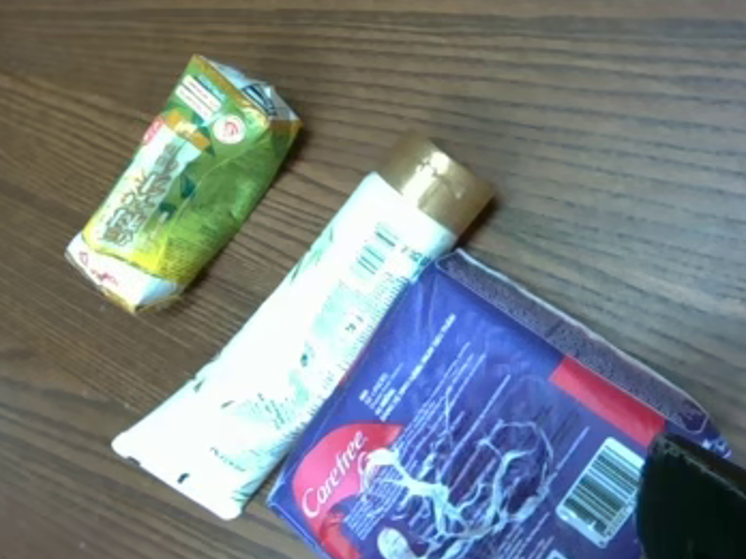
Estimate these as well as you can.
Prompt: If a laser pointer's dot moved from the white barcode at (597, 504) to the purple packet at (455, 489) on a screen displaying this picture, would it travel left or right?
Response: left

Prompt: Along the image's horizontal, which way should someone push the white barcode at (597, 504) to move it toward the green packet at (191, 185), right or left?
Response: left

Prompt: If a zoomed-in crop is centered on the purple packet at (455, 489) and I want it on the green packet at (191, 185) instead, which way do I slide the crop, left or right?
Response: left

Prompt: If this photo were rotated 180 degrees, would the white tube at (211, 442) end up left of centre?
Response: no

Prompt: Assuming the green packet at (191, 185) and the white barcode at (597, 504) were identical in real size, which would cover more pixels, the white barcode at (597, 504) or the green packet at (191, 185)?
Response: the white barcode

